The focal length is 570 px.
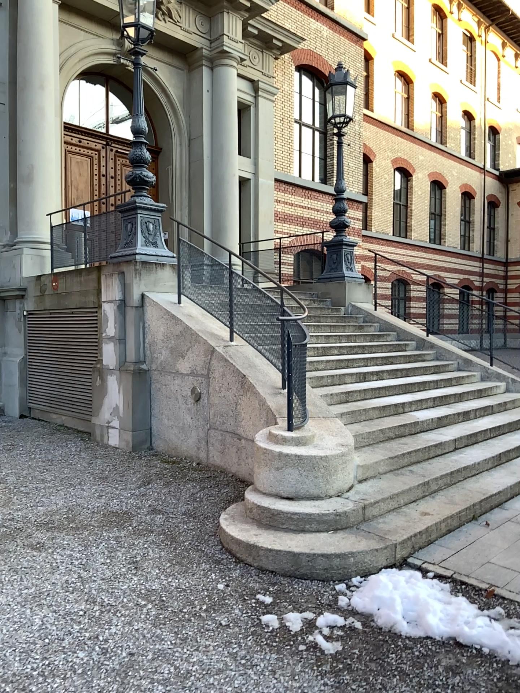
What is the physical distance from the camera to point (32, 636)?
288cm

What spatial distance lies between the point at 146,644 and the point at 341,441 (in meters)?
2.17

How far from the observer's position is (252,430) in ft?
15.7

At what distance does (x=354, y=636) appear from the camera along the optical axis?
297 centimetres

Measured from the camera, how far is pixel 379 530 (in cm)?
400

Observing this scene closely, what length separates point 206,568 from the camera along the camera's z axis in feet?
12.0

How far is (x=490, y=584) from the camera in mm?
3512

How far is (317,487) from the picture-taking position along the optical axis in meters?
4.23

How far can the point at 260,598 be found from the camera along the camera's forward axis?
3.32m

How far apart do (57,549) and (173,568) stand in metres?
0.84

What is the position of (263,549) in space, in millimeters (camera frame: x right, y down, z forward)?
(25, 1362, 3701)

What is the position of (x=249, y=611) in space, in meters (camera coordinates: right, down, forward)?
(-0.05, 1.51, 3.17)

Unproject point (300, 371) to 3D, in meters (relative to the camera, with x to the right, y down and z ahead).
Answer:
(0.35, 0.27, 4.75)

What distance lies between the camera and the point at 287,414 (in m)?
4.66
